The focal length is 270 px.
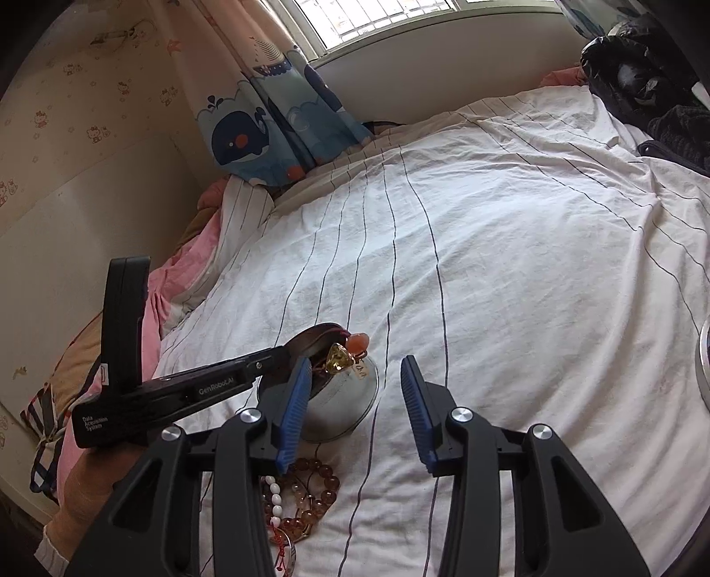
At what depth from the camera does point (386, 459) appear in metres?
0.168

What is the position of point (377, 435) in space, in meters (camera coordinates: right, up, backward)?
(0.015, -0.101, -0.183)

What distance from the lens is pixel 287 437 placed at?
0.251ft

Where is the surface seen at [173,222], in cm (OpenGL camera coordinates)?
(-81.2, 33.7, -98.1)

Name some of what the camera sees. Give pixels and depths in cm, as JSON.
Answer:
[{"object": "steel bowl", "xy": [337, 411], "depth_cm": 19.5}, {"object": "orange bead", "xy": [358, 341], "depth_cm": 20.1}, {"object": "amber pendant", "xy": [337, 358], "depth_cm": 19.4}]

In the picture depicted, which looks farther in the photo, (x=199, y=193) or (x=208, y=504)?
(x=199, y=193)

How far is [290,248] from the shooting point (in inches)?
22.28

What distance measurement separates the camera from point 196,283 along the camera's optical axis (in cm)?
60.9

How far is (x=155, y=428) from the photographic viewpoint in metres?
0.100

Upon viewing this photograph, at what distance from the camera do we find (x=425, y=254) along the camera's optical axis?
0.313 metres

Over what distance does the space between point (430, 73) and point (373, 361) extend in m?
1.008

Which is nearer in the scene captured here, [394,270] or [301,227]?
[394,270]

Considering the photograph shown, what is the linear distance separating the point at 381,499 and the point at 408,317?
0.161 meters

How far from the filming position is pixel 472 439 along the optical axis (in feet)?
0.216

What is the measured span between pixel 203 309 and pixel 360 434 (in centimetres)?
51.9

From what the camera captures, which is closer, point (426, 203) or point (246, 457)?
point (246, 457)

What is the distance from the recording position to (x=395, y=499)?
0.143 metres

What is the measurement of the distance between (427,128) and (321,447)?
850 millimetres
